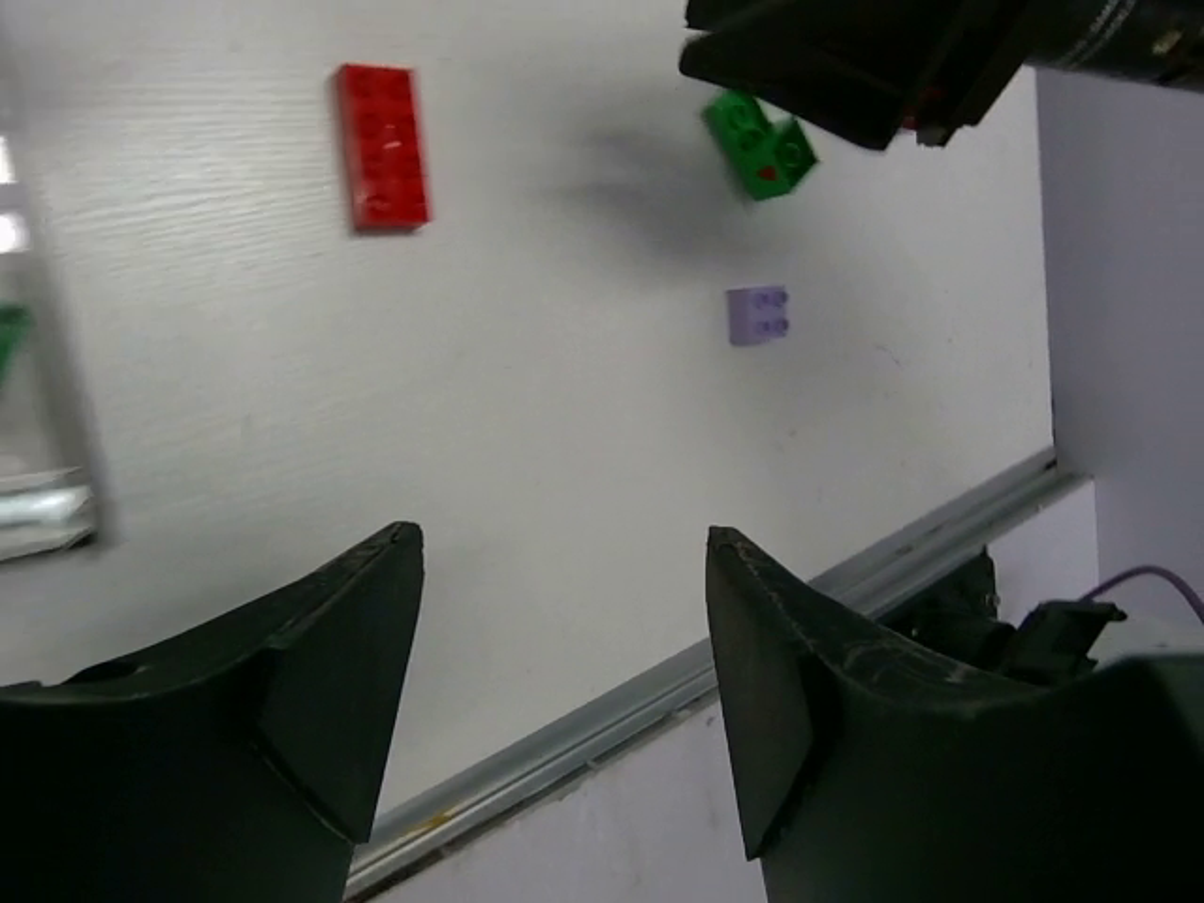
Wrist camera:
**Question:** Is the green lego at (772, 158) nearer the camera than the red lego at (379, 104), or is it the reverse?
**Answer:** The red lego

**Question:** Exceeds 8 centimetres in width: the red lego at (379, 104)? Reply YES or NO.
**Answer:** NO

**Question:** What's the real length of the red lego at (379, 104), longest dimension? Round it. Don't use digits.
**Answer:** Seven centimetres

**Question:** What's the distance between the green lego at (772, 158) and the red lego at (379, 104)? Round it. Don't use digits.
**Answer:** Twenty-two centimetres

